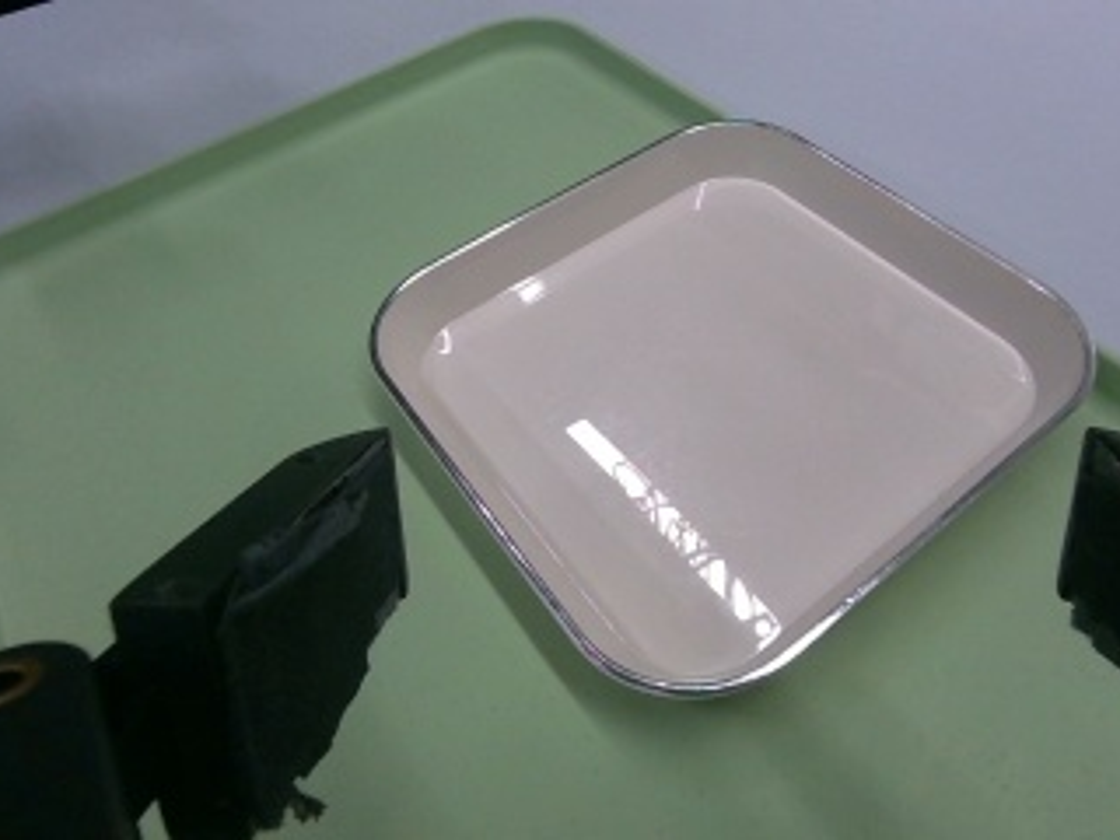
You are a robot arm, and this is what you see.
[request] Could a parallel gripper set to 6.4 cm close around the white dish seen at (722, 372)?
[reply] nope
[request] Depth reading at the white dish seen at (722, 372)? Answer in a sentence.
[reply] Along the camera's viewing axis, the white dish seen at (722, 372) is 21.7 cm out.
